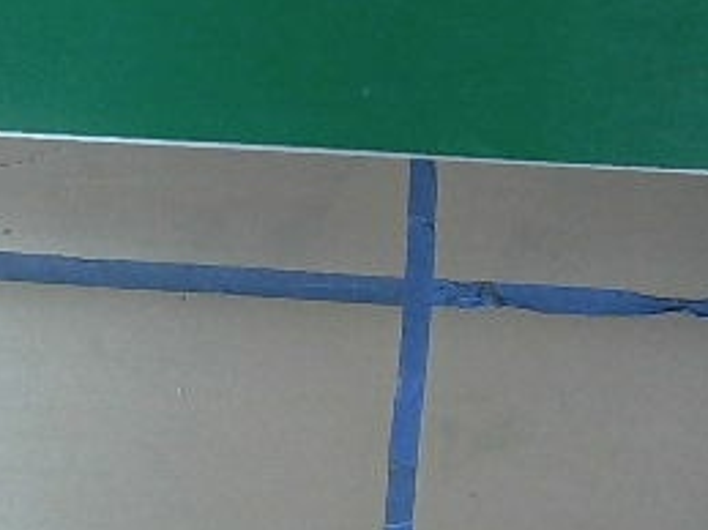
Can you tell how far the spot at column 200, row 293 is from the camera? about 450 mm
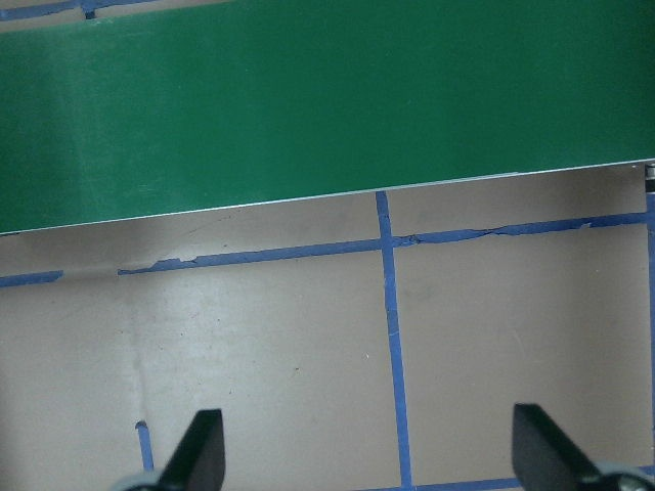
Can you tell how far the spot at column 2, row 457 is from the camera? about 466 mm
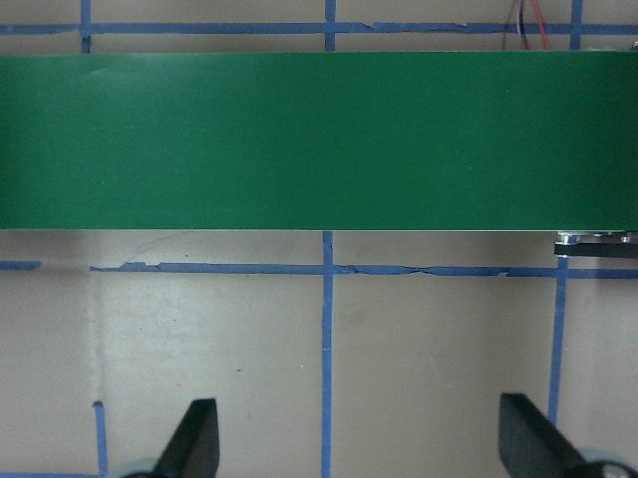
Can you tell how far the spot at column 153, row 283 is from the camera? about 486 mm
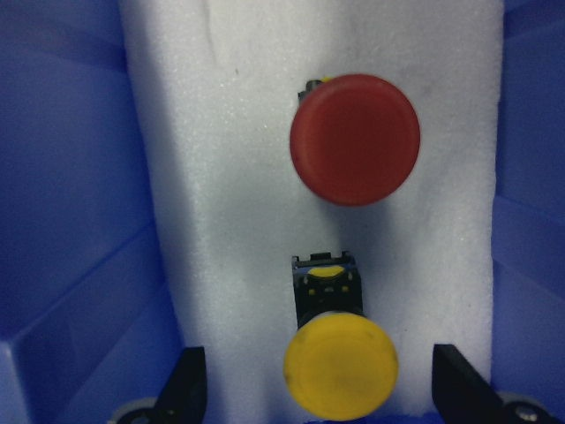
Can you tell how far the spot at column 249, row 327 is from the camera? about 213 mm
